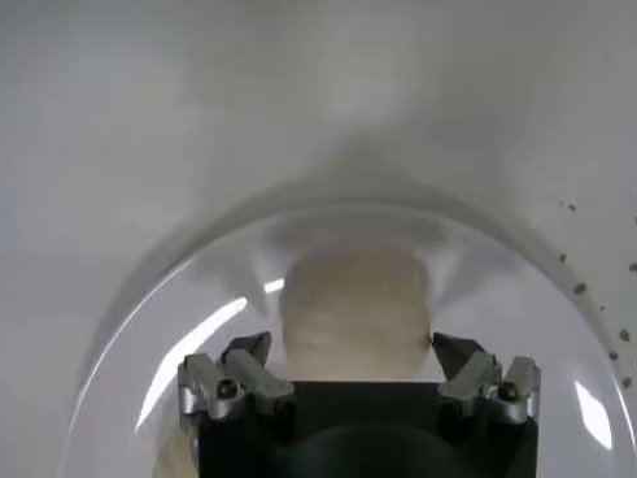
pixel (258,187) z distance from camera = 25.5 centimetres
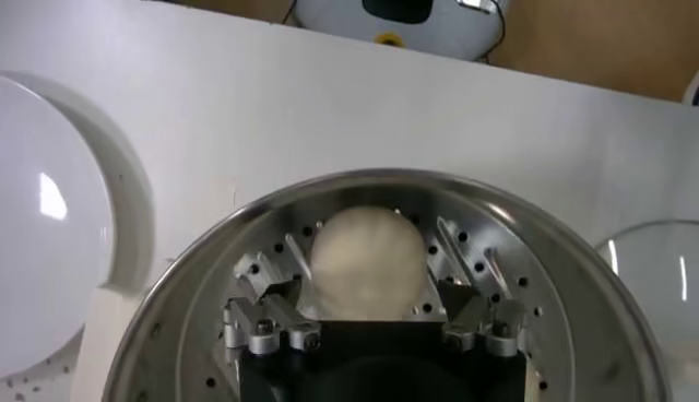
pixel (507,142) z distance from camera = 40.0 centimetres
